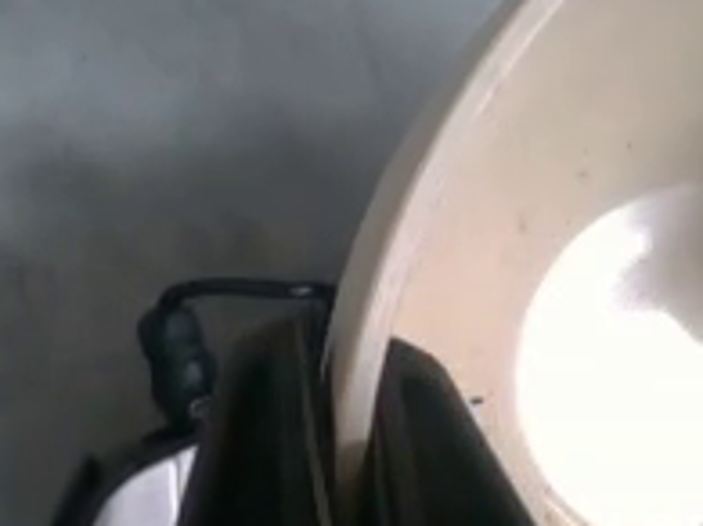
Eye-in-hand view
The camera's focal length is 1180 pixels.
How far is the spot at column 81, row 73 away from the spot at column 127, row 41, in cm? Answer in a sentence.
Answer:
The direct distance between the spot at column 81, row 73 and the spot at column 127, row 41 works out to 3.1 cm.
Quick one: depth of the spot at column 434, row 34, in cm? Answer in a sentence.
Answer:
The estimated depth of the spot at column 434, row 34 from the camera is 69.7 cm.
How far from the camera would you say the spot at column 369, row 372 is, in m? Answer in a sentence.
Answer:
Relative to the camera, the spot at column 369, row 372 sits at a depth of 0.099 m.
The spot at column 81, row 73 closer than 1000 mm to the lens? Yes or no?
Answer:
Yes.
